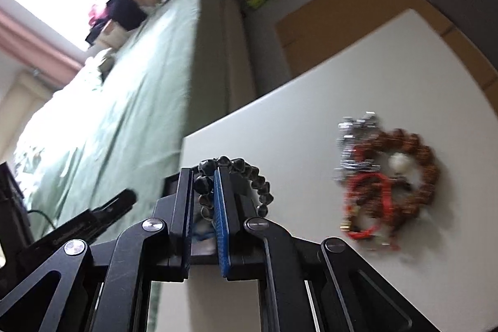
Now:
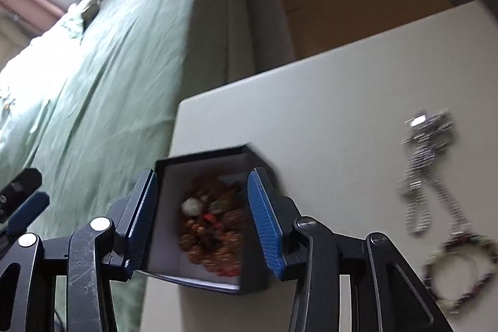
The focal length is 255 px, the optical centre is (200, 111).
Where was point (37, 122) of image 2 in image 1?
[67, 167]
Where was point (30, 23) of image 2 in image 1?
[51, 77]
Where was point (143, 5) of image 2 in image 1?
[153, 57]
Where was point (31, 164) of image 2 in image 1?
[64, 203]
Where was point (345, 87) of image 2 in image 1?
[297, 109]
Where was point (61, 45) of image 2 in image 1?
[82, 97]
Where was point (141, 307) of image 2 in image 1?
[159, 296]
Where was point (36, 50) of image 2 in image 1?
[60, 102]
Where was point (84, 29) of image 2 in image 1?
[102, 82]
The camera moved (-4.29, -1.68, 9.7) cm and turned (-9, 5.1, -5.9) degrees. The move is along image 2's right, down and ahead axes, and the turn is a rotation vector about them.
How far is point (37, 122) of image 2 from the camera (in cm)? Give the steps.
Match in image 1: (67, 167)
Lens distortion: too large to triangulate
Depth ≈ 85.9 cm
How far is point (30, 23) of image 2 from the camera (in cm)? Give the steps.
Match in image 1: (51, 77)
Lens distortion: too large to triangulate
Depth ≈ 170.7 cm
